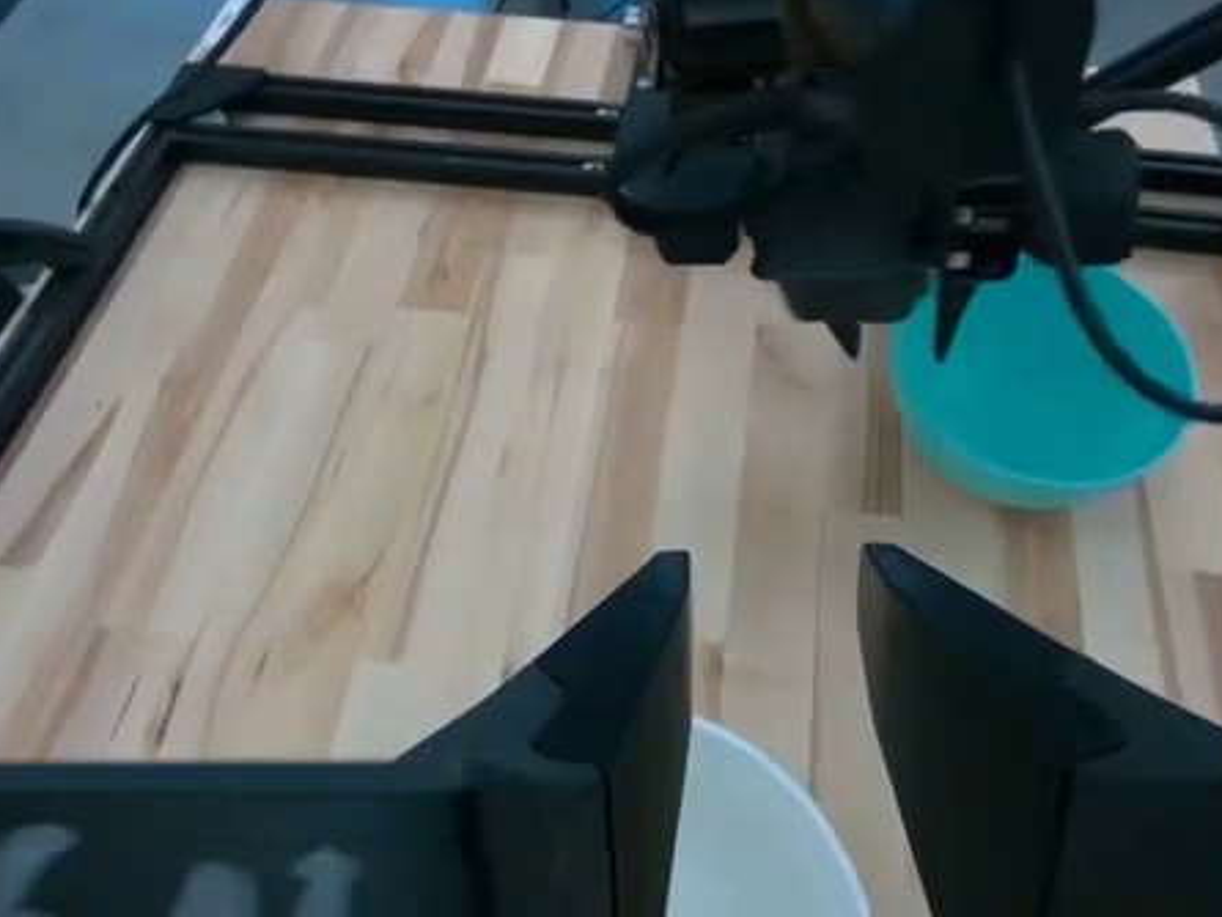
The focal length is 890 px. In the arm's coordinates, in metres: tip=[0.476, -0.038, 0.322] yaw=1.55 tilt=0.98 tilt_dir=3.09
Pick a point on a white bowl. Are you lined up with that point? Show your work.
White bowl: at (764, 863)
Where the gripper would land if lowered straight down: (702, 880)
Gap right in the picture ≈ 0.018 m
Gap up in the picture ≈ 0.003 m
Picture right, in the arm's axes = (cos(yaw), sin(yaw)) = (cos(1.55), sin(1.55)) = (0.021, 1.000)
Picture up, in the arm's axes = (-sin(yaw), cos(yaw)) = (-1.000, 0.021)
Move = gap right × picture right + gap up × picture up = 0.018 × (0.021, 1.000) + 0.003 × (-1.000, 0.021) = (-0.003, 0.018) m
New position = tip + move = (0.476, -0.038) + (-0.003, 0.018) = (0.473, -0.020) m
Distance to move = √((-0.003)² + 0.018²) = 0.018 m
Lined up (within 0.02 m)? 0.018 < 0.02, so yes
